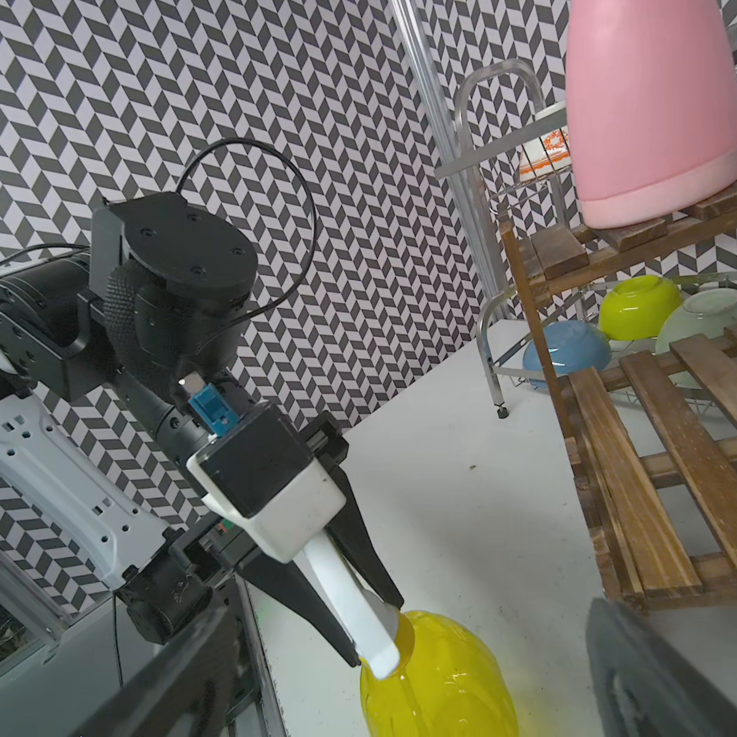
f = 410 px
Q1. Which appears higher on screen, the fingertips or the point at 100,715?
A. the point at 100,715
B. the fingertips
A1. B.

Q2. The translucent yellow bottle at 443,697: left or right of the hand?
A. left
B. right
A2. B.

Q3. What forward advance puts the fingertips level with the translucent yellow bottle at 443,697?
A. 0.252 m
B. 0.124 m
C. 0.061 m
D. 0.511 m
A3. C.

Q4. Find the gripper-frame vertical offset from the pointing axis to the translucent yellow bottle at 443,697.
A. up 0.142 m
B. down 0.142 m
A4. B.

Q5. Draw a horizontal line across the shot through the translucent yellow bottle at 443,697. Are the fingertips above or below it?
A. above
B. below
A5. A.

